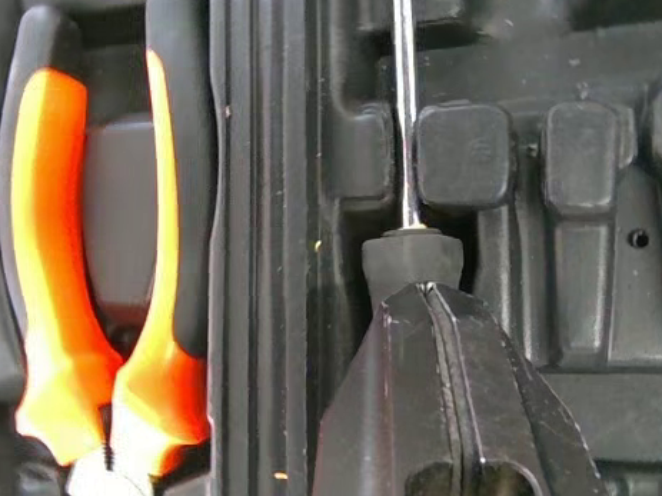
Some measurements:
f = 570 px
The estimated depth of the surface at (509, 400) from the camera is 6 cm.
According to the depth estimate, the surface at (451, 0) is 11 cm from the camera.
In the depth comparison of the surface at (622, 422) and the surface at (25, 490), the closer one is the surface at (622, 422).
